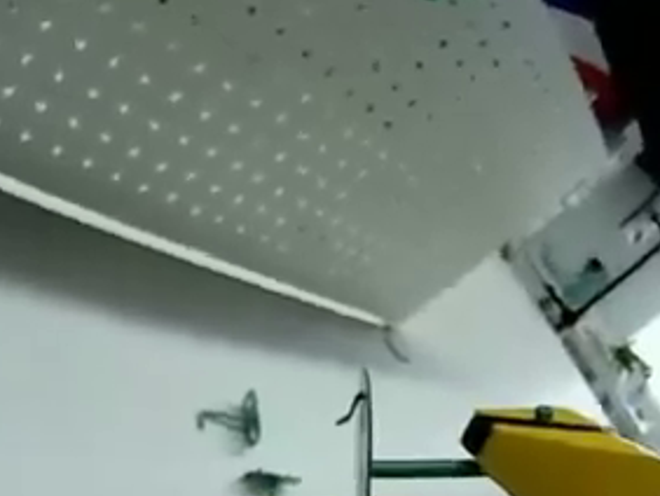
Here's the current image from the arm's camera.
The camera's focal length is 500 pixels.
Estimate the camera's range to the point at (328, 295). around 55.9 centimeters
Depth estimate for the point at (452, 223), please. around 53.7 centimeters
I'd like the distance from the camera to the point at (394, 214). around 49.1 centimeters
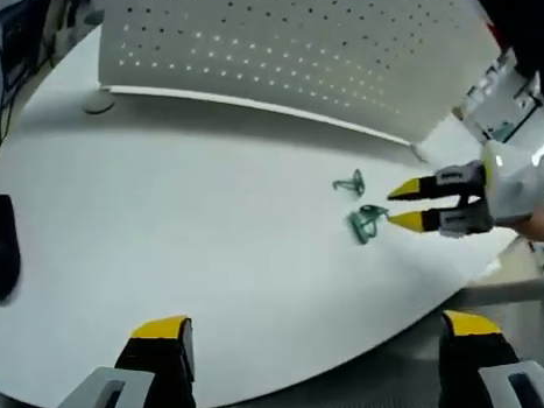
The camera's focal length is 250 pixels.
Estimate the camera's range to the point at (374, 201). around 35.5 centimeters
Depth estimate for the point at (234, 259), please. around 22.6 centimeters
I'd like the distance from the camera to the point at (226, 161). around 29.4 centimeters
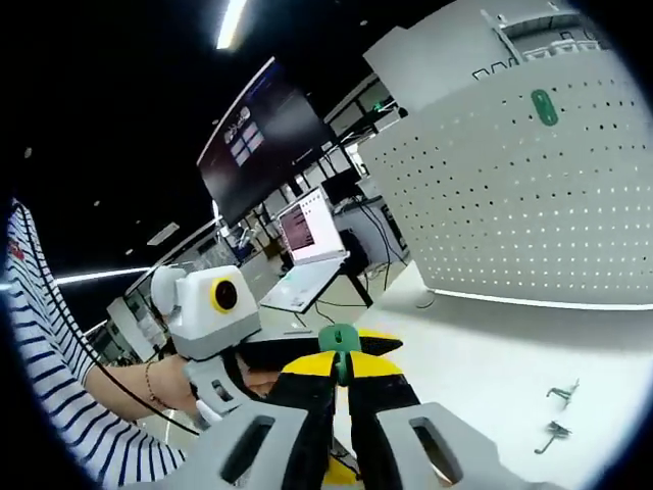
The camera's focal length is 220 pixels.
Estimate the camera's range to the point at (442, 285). around 44.8 centimeters
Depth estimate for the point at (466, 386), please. around 23.7 centimeters
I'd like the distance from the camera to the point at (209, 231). around 485.4 centimeters
